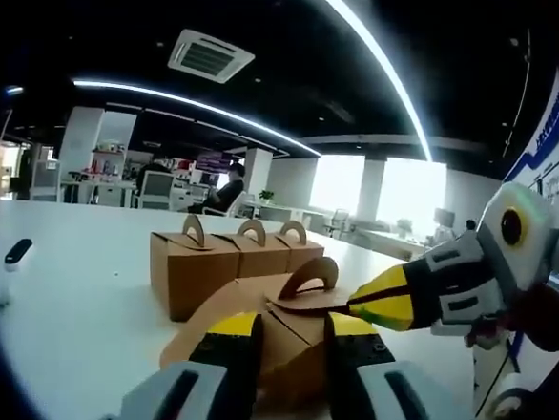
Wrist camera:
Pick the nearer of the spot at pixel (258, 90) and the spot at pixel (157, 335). The spot at pixel (157, 335) sits closer.
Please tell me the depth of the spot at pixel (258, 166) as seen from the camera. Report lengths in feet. Approximately 18.5 feet.
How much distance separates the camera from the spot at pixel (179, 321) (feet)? 0.6 feet from the camera.
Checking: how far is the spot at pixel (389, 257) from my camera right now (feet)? It's 2.7 feet away.
